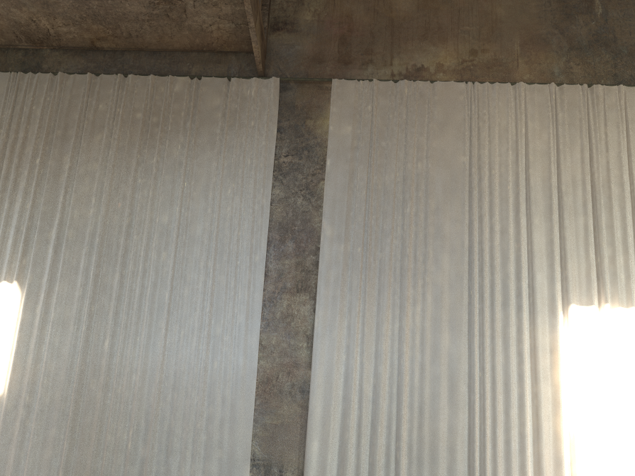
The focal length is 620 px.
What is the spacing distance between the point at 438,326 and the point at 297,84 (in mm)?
5395

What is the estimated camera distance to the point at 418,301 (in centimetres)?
1041

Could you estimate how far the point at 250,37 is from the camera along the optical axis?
40.4ft

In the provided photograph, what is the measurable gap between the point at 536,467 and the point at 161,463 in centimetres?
590

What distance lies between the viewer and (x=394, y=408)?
31.9ft

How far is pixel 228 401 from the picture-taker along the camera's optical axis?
32.3ft

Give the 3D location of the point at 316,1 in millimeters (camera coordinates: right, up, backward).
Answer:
(-18, 4605, -13121)

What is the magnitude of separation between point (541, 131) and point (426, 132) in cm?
206

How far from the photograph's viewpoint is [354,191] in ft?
37.1

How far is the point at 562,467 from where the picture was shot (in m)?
9.24

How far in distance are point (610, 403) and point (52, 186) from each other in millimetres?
10245

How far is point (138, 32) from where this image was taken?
1236 cm

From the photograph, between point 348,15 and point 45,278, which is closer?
point 45,278

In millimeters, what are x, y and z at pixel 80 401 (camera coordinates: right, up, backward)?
(-3906, -2669, -9965)

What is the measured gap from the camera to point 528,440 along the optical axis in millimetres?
9441

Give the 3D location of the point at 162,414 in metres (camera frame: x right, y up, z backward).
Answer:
(-2.53, -2.85, -9.81)

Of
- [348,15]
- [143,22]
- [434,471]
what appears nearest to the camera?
[434,471]

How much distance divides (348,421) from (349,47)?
722 centimetres

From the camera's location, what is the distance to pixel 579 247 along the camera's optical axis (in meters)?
10.7

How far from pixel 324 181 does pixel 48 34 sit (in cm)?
605

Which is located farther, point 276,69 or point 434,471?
point 276,69

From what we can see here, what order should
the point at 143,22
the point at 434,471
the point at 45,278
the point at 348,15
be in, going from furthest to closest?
the point at 348,15 → the point at 143,22 → the point at 45,278 → the point at 434,471

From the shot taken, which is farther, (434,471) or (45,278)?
(45,278)
